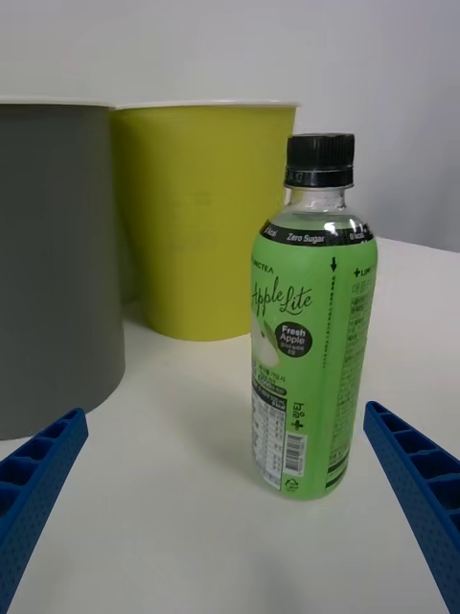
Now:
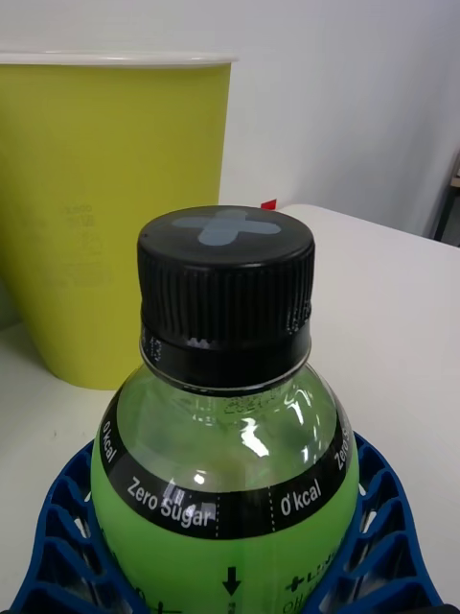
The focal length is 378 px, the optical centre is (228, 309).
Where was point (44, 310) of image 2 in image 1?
[166, 271]
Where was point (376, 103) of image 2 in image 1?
[405, 146]
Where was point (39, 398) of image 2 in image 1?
[153, 344]
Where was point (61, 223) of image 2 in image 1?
[191, 204]
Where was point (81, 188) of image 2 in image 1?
[206, 180]
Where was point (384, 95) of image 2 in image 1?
[413, 140]
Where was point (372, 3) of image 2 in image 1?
[396, 69]
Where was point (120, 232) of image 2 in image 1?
[226, 211]
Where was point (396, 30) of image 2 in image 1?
[419, 88]
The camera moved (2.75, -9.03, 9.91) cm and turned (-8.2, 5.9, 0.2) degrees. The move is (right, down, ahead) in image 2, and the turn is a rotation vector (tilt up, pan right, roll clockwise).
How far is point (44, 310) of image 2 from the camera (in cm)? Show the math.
Same point in image 1: (166, 271)
Lens distortion: small
Without the rotation = (166, 271) rotated by (8.2, -5.9, -0.2) degrees = (123, 214)
Disparity in y = 214 - 310 = -96 px
Pixels from centre = 214 - 309 = -95 px
Depth = (focal length * move down - pixels from centre * move ahead) / disparity = (378 * (-9.03) - (-95) * 9.91) / (-96) = (-3413.34 - (-941.45)) / (-96) = -2471.89 / (-96) = 25.7 cm
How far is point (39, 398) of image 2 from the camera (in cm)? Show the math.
Same point in image 1: (153, 344)
Lens distortion: small
Without the rotation = (153, 344) rotated by (8.2, -5.9, -0.2) degrees = (112, 290)
Disparity in y = 290 - 398 = -108 px
Pixels from centre = 290 - 309 = -19 px
Depth = (focal length * move down - pixels from centre * move ahead) / disparity = (378 * (-9.03) - (-19) * 9.91) / (-108) = (-3413.34 - (-188.29)) / (-108) = -3225.05 / (-108) = 29.9 cm
